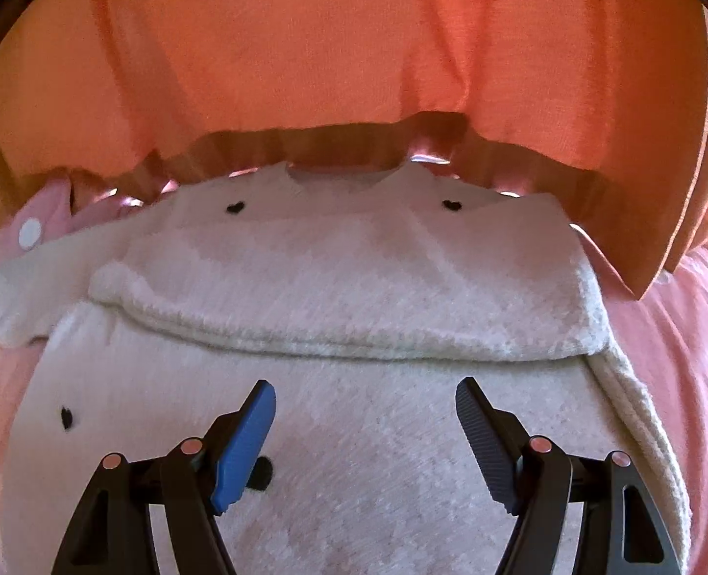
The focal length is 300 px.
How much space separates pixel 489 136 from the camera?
0.26 meters

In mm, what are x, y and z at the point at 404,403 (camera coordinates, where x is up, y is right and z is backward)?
(-65, 28, -159)

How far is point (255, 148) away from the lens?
0.32m

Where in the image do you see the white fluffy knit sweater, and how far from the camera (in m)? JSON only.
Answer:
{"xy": [364, 444], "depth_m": 0.143}

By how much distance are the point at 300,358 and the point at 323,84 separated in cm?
25.4

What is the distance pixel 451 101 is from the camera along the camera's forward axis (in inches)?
10.49

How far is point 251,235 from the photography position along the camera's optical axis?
0.908 feet

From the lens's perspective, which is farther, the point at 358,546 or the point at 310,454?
the point at 310,454

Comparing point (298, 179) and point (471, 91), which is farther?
point (298, 179)

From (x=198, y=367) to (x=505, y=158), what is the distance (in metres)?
0.33

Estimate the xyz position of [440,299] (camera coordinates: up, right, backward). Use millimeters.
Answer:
(-8, 61, -210)

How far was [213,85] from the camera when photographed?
240 mm

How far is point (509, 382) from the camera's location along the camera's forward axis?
0.528 ft

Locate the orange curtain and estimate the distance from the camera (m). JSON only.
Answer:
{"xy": [364, 67], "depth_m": 0.233}

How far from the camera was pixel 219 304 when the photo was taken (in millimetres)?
217

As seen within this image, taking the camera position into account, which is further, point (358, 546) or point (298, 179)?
point (298, 179)

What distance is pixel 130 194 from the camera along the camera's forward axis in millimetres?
340

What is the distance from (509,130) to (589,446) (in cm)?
27.1

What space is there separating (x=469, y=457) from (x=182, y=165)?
412mm

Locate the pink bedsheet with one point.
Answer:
(683, 371)
